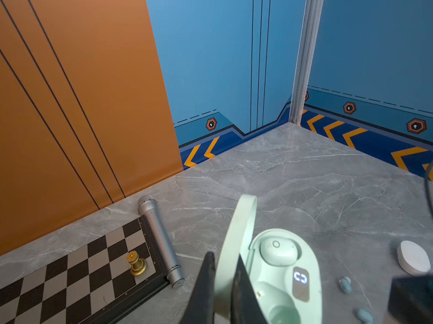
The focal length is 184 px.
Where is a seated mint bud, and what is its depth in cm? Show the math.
Pixel: (277, 251)
Opposite edges: (259, 250), (297, 252)
Apparent size = sqrt((297 - 259)^2 + (252 - 250)^2) = 38 px
True size: about 2.1 cm
Depth = focal length * true size / apparent size = 184 * 2.1 / 38 = 10.2 cm
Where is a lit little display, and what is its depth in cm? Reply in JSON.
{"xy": [300, 277], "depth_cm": 9.6}
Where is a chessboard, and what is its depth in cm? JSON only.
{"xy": [66, 277], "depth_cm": 34.6}
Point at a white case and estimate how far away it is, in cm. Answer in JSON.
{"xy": [413, 257], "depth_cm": 34.6}
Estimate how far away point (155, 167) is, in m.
0.599
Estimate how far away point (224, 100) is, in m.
0.646
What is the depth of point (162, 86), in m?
0.504
